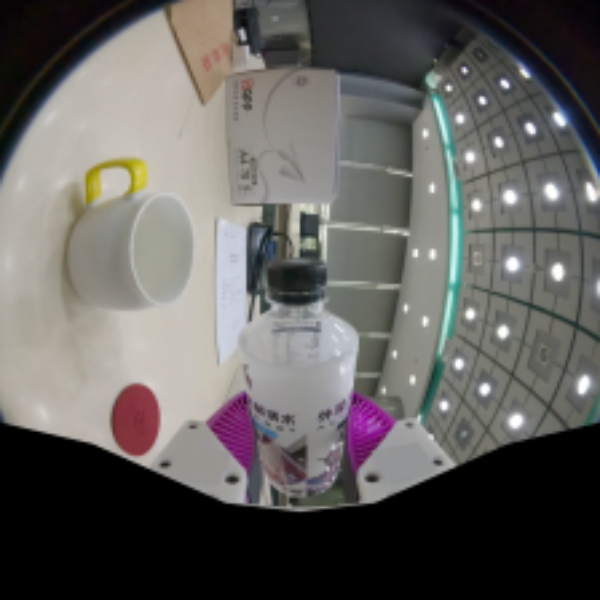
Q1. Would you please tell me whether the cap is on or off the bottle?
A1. The black cap is on the bottle.

Q2. what is distance of the counter at 167,135 to the camera
In meters, please. Number only.
A2. 0.20

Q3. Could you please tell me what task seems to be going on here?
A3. Holding a bottle with a gripper

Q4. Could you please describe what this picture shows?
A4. A gripper with purple fingers holds a clear, black-capped bottle beside a pale table with a white mug with a yellow handle, a round red coaster, a sheet of paper and a white box, in a room with many ceiling lights.

Q5. Checking: how far is the spot at 210,344 from my camera right now? In meters, please. Number only.
A5. 0.41

Q6. Is the spot at 405,365 further back in the scene than the spot at 220,301?
A6. yes

